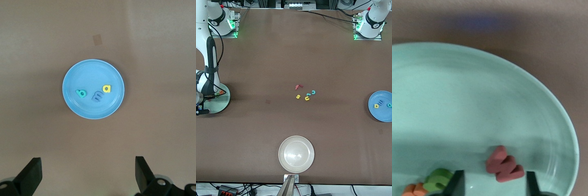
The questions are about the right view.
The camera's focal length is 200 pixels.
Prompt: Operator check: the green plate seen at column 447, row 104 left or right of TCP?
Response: left

